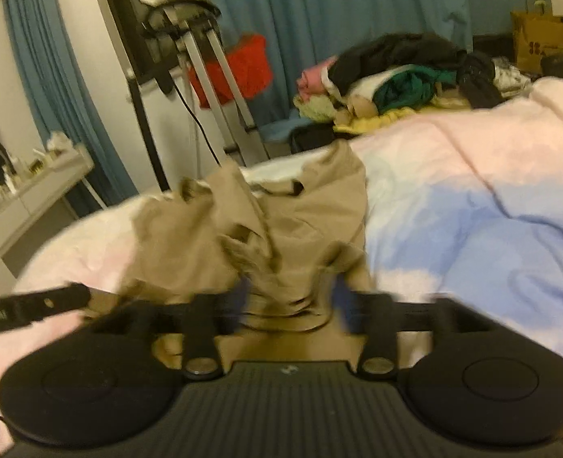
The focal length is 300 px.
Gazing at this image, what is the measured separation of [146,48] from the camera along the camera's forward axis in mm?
1263

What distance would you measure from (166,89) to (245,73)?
1.879ft

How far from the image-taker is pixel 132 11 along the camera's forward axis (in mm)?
1142

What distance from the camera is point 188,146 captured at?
1.490m

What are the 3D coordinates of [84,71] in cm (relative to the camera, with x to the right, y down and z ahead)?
(-110.6, -84.5, 123.4)

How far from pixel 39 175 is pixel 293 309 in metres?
1.493

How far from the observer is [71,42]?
3.680 ft

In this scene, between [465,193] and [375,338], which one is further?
[465,193]

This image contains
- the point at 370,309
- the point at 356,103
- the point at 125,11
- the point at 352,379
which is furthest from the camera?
the point at 125,11

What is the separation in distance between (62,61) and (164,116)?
0.716 meters

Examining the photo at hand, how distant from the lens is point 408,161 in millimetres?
314

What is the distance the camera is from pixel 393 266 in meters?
0.225

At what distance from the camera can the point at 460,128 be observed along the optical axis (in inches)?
12.59

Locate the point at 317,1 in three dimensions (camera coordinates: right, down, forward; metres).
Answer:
(0.143, -0.946, 0.988)

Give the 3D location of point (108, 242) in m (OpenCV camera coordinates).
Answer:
(-0.252, 0.023, 0.386)

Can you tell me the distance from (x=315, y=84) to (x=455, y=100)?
513 millimetres

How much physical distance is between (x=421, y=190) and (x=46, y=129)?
191.3 centimetres

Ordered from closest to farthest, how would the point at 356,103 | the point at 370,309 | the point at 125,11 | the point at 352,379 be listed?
the point at 352,379, the point at 370,309, the point at 356,103, the point at 125,11

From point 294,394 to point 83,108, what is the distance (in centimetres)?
177.7

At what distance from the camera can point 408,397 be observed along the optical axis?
0.162 feet

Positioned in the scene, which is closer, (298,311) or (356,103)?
(298,311)

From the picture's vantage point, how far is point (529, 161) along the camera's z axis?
0.241m
